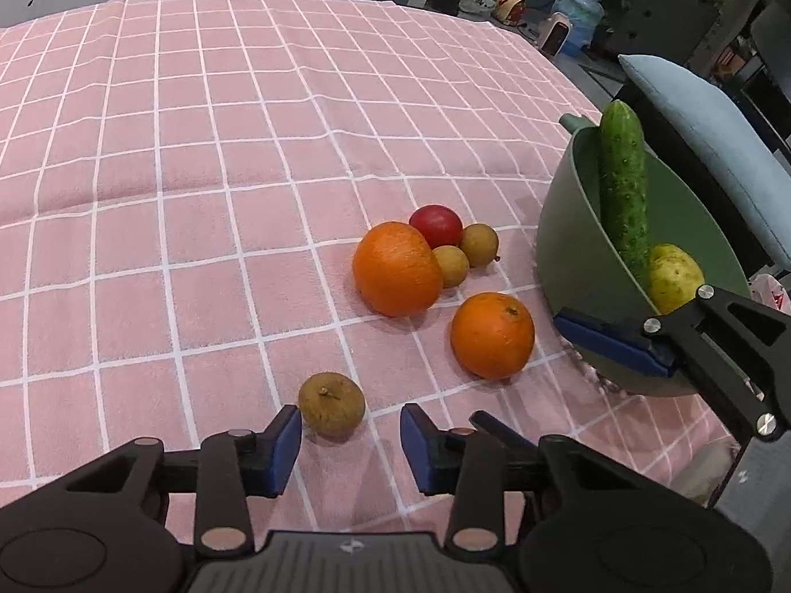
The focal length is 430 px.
For a grab at the centre of this view, which way should the robot correct to get the yellow-green fruit located at (672,277), left or right?

right

Say someone nudges the cucumber located at (624,187) straight toward the middle of the picture. Would it slide left or right?

left

Which of the yellow-green fruit located at (672,277) or the small brown fruit located at (331,405) could be slid left, as the camera sees it, without getting any closer to the other?

the small brown fruit

Does hugging the left side of the frame give less or more clearance from the cucumber located at (624,187) than hugging the right side?

more

To group a napkin with the green bowl located at (573,216), which side of the photo, left or right, should it be placed on?

right

